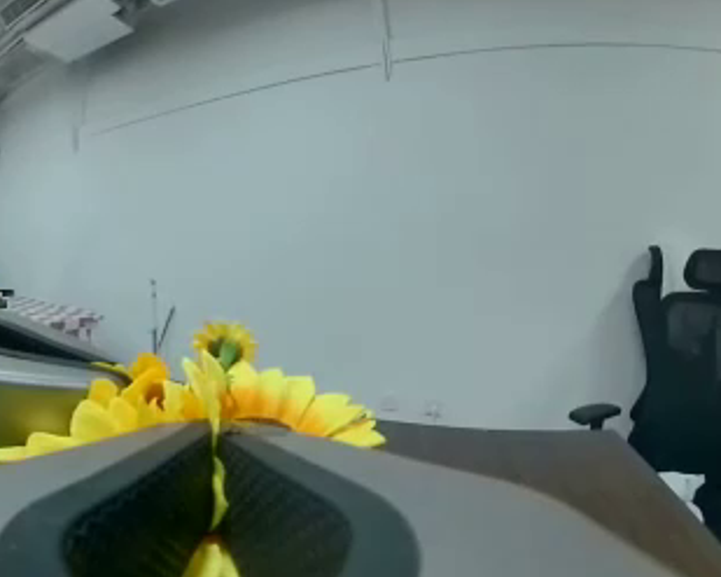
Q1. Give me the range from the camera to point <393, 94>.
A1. 1.66 m

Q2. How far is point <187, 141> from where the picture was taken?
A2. 1.87 m

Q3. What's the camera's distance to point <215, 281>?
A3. 1.91 m

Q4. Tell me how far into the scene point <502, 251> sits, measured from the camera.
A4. 1.65 m

